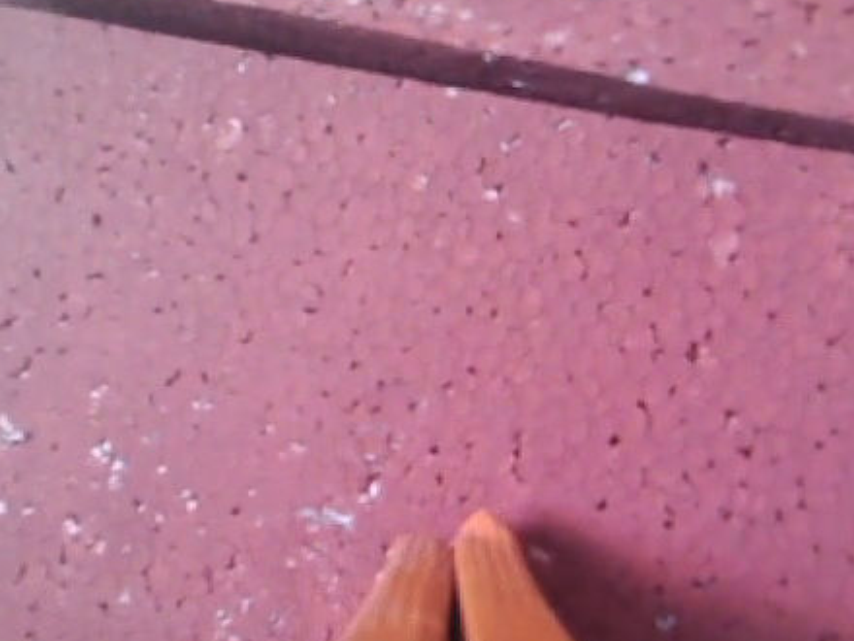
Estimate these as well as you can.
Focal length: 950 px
To aim the arm at the second-row brick at pixel x=426, y=257, jog it 0.004m left and 0.038m up.
Ignoring sideways offset, the second-row brick at pixel x=426, y=257 is ahead of the fingertips along the gripper's axis by 0.026m.
